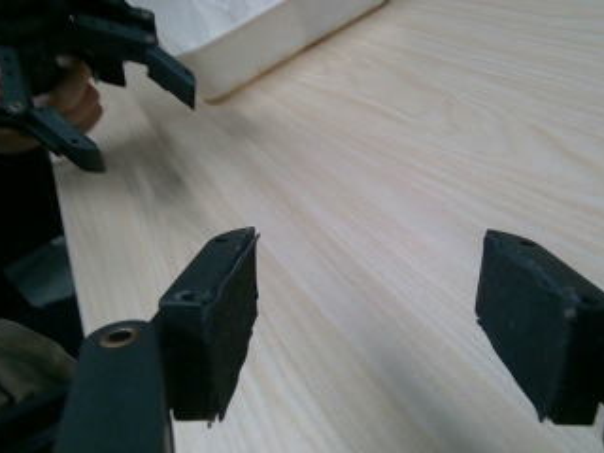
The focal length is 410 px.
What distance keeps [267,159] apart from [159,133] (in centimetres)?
14.4

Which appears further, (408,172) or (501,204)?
(408,172)

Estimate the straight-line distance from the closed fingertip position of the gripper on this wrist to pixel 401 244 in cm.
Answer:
9.0

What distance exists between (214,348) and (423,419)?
10.1cm

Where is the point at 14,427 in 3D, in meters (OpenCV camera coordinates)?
(-0.182, 0.128, 0.271)

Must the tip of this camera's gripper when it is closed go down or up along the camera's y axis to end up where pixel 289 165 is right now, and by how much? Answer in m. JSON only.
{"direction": "up", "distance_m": 0.047}

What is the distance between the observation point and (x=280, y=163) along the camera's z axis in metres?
0.277

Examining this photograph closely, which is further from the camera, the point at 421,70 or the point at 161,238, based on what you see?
the point at 421,70

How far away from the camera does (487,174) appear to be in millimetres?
205

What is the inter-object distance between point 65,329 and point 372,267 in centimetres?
29.4

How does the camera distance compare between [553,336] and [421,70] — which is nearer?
[553,336]

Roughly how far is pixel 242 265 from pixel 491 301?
0.056 meters

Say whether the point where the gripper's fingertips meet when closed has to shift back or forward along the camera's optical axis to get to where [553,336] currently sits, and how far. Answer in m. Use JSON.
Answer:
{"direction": "back", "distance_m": 0.043}

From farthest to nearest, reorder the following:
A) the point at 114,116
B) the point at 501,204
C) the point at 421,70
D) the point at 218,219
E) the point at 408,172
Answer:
1. the point at 114,116
2. the point at 421,70
3. the point at 218,219
4. the point at 408,172
5. the point at 501,204

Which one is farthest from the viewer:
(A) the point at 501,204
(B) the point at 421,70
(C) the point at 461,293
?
(B) the point at 421,70

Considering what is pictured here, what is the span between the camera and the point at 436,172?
0.219 meters

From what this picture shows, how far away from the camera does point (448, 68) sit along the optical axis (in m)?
0.281

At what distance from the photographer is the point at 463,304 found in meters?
0.164

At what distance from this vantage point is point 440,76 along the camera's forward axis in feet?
0.916

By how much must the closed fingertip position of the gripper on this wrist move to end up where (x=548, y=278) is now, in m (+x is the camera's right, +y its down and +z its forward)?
(0.029, 0.003, -0.039)

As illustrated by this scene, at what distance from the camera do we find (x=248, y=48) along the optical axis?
0.349 metres

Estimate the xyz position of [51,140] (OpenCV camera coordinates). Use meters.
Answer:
(-0.137, -0.047, 0.234)

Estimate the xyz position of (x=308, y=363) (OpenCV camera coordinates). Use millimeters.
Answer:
(3, 57, 172)

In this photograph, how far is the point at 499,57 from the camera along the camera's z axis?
270mm

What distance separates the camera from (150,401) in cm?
5.5

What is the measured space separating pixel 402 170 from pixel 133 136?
0.274 meters

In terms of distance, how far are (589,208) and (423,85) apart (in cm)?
14.6
